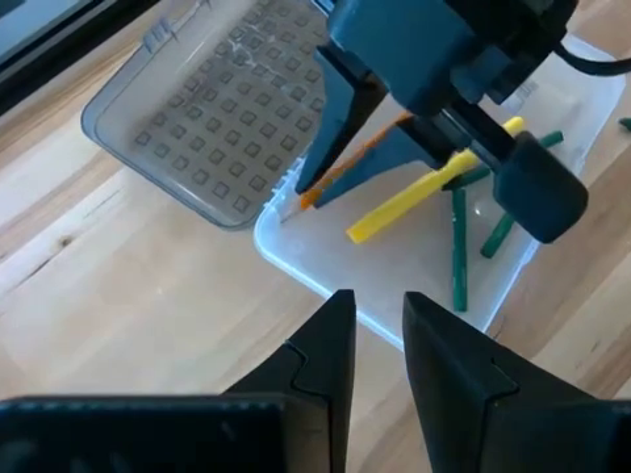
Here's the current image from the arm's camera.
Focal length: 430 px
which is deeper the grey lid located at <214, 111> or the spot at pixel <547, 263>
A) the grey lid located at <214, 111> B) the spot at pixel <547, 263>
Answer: A)
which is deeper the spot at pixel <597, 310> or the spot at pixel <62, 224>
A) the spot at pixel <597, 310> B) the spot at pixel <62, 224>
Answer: B)
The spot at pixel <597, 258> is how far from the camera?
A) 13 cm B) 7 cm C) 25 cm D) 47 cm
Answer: C)
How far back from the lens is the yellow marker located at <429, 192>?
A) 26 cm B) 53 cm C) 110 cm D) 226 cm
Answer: A)
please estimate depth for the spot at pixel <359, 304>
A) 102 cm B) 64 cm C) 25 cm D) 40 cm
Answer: C)
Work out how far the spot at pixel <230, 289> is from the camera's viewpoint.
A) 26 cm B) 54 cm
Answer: A)
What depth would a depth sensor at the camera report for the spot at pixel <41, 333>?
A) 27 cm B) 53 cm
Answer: A)
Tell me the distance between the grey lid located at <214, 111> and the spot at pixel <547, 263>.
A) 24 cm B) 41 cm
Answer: A)
